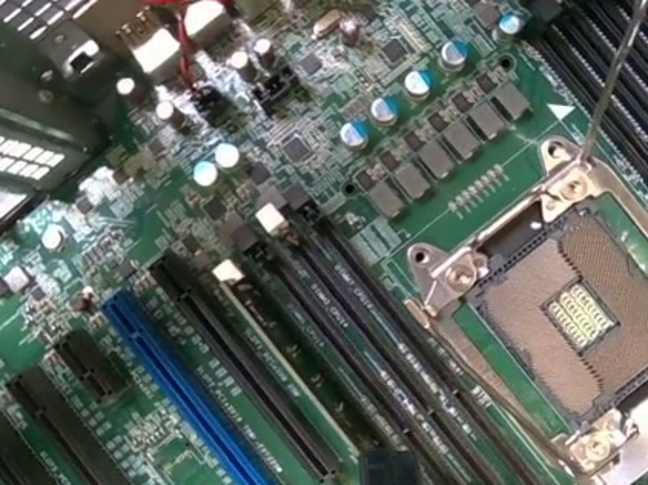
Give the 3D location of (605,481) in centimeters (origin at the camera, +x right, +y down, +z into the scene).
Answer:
(8.7, 7.4, 18.2)

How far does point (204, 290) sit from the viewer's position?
0.20 metres

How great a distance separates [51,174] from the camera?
0.20 metres

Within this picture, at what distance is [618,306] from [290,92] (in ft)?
0.42

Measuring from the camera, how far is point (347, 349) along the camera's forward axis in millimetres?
196

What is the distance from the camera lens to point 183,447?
0.20m

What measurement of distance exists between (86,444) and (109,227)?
0.07 m

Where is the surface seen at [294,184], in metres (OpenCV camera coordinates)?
(-0.009, -0.017, 0.184)

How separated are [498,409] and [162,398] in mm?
112

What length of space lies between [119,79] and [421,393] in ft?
0.48

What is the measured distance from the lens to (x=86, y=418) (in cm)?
20.7

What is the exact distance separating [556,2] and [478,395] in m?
0.12

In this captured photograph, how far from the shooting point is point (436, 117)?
198 mm

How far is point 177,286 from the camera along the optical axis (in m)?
0.20

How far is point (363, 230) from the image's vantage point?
201 mm

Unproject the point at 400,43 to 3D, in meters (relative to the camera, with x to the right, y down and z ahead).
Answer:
(0.025, -0.066, 0.200)

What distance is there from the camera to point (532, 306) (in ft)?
0.64

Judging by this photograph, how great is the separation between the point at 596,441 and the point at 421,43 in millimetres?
142
